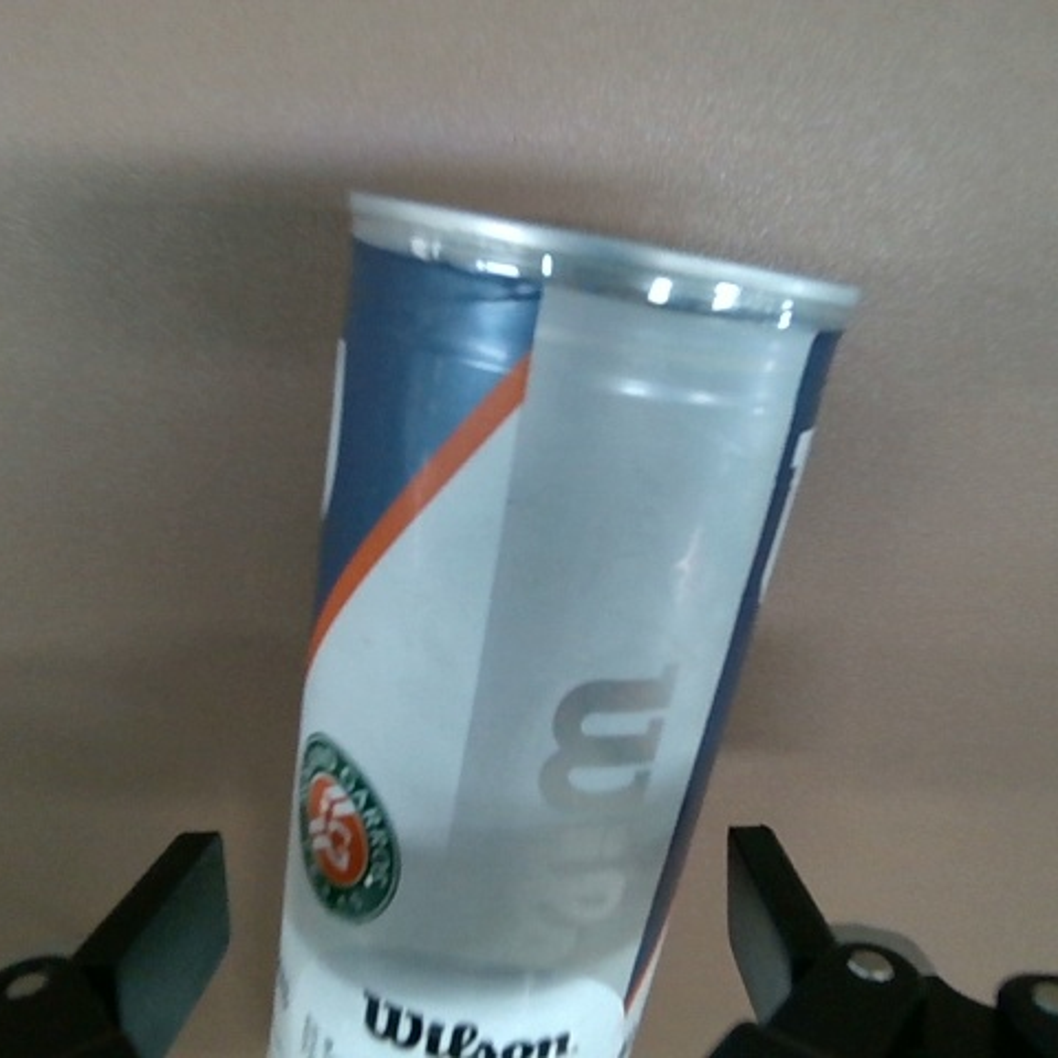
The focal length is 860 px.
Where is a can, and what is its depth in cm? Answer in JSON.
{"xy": [576, 413], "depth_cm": 10.3}
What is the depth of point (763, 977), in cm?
12.6
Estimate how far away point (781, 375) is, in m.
0.11
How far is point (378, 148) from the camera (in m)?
0.16
